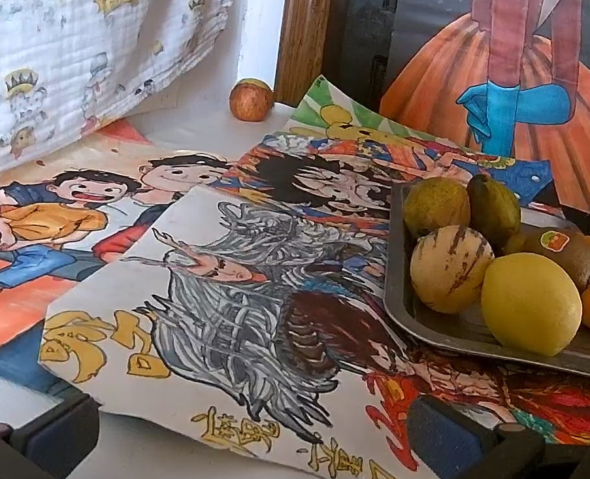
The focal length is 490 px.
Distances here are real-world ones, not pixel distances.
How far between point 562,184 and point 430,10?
0.47 meters

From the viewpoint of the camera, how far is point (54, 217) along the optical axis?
0.31 metres

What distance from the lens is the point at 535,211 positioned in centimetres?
48.1

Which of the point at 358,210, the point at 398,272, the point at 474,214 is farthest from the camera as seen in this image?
the point at 358,210

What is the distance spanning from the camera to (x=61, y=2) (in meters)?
0.31

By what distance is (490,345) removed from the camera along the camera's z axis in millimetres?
232

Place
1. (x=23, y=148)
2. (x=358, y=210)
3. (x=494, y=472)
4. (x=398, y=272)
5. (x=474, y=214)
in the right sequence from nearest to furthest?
(x=494, y=472) < (x=398, y=272) < (x=23, y=148) < (x=474, y=214) < (x=358, y=210)

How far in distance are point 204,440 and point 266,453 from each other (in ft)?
0.07

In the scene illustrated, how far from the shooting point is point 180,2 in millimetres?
508

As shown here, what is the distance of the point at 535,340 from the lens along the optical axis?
0.23 m

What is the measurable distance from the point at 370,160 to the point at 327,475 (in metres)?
0.47

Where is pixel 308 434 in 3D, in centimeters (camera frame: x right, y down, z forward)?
(0.5, 6.8, 15.9)

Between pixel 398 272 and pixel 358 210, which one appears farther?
pixel 358 210

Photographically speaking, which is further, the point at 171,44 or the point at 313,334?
the point at 171,44

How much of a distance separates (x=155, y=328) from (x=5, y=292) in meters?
0.09

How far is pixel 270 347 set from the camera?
0.21 meters

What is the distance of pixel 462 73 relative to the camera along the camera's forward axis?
93.0cm

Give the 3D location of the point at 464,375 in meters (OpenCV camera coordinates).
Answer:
(0.087, 0.067, 0.230)

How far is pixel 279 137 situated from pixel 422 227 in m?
0.31

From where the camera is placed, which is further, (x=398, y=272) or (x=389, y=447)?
(x=398, y=272)

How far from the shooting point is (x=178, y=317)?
0.720 feet

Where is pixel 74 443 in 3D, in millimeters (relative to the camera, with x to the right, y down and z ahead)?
(-54, 50, 103)

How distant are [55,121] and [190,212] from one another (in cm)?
14.7
